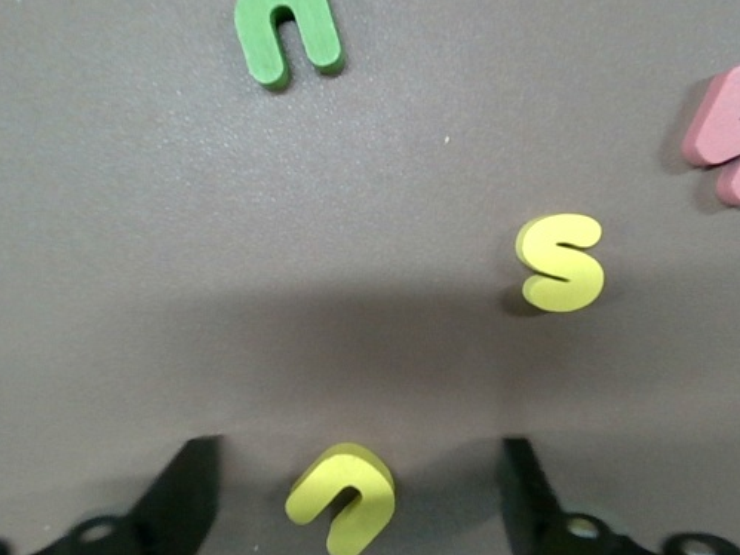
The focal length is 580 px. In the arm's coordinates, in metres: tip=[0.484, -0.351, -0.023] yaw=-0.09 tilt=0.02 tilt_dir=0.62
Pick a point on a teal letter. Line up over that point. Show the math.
Teal letter: pixel (273, 0)
Where the gripper would land: (358, 458)
Offset right in the picture ≈ -0.017 m
Offset up in the picture ≈ 0.122 m
Picture right, in the arm's axes = (cos(yaw), sin(yaw)) = (cos(-0.09), sin(-0.09)) = (0.996, -0.090)
Picture up, in the arm's axes = (-sin(yaw), cos(yaw)) = (0.090, 0.996)
Move = offset right × picture right + offset up × picture up = -0.017 × (0.996, -0.090) + 0.122 × (0.090, 0.996) = (-0.006, 0.123) m
Target = tip + move = (0.484, -0.351) + (-0.006, 0.123) = (0.478, -0.228) m
Length of the move = √((-0.006)² + 0.123²) = 0.123 m
Already lined up (within 0.02 m)? 0.123 ≥ 0.02, so no
